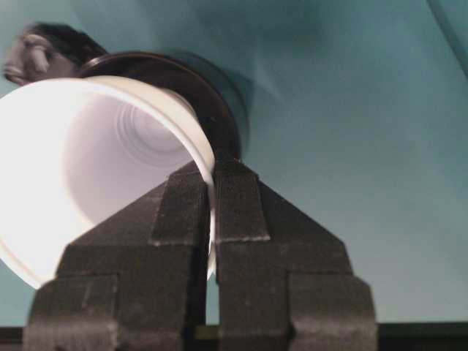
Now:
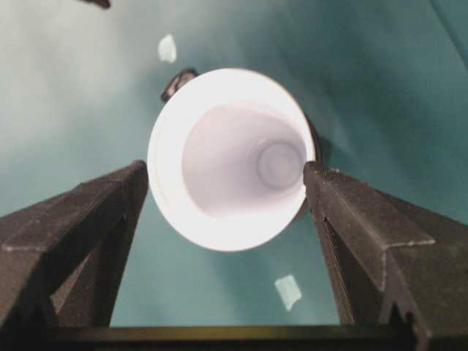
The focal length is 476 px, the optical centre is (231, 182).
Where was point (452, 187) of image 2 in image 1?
[394, 126]
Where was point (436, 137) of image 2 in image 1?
[376, 65]
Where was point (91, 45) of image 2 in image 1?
out of view
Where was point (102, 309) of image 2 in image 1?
on the gripper
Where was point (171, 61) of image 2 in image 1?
out of view
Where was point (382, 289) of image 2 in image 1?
on the gripper
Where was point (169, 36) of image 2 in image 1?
out of view
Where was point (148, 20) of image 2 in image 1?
out of view
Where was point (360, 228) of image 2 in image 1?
on the gripper
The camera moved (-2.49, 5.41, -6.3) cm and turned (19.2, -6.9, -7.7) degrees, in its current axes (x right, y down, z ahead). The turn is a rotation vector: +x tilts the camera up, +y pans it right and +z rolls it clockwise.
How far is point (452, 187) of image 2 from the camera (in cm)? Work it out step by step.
In image 1: (394, 126)
Lens distortion: small
Corrected for the turn = (394, 126) rotated by (-19.2, 6.9, 7.7) degrees = (462, 317)
Parallax in y = 317 - 187 = 130 px
Pixels from centre = 317 - 182 = 135 px
Depth = (focal length · move down - pixels from centre · move ahead) / parallax = (476 · 5.41 - 135 · (-6.3)) / 130 = (2575.16 - (-850.5)) / 130 = 3425.66 / 130 = 26.4 cm
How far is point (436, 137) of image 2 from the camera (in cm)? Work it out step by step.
In image 1: (376, 65)
Lens distortion: small
Corrected for the turn = (376, 65) rotated by (-19.2, 6.9, 7.7) degrees = (442, 250)
Parallax in y = 250 - 137 = 113 px
Pixels from centre = 250 - 182 = 68 px
Depth = (focal length · move down - pixels from centre · move ahead) / parallax = (476 · 5.41 - 68 · (-6.3)) / 113 = (2575.16 - (-428.4)) / 113 = 3003.56 / 113 = 26.6 cm
